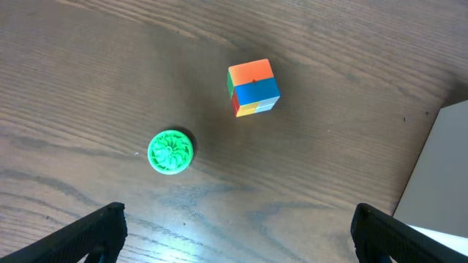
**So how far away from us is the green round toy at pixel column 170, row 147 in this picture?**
0.274 meters

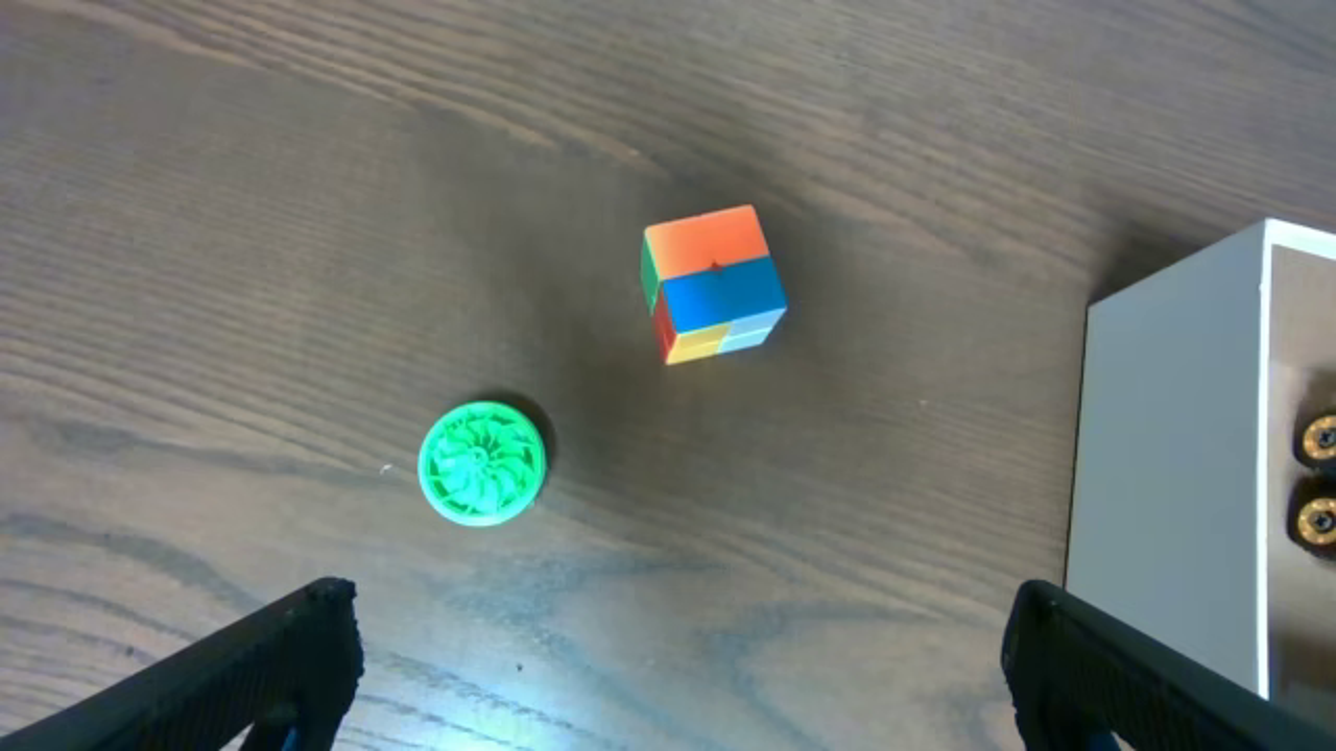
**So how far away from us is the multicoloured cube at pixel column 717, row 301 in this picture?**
0.280 meters

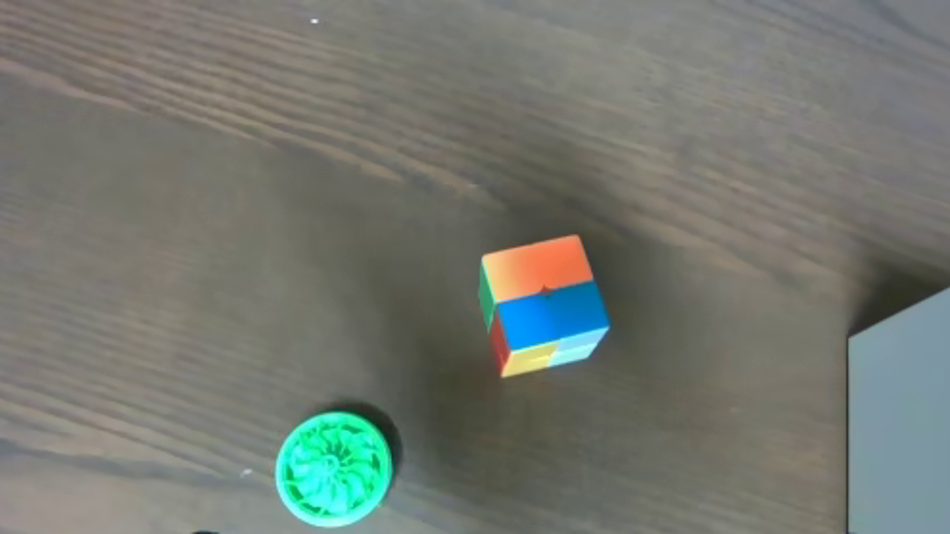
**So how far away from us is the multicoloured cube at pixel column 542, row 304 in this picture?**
0.290 meters

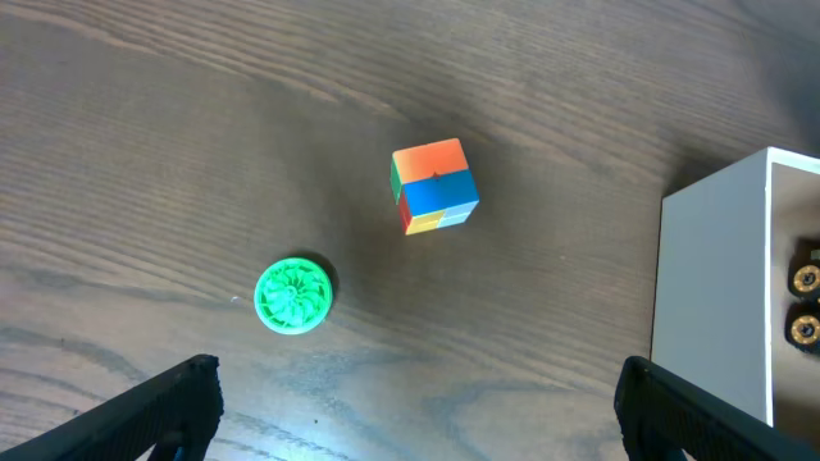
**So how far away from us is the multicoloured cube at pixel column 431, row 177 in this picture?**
0.286 meters

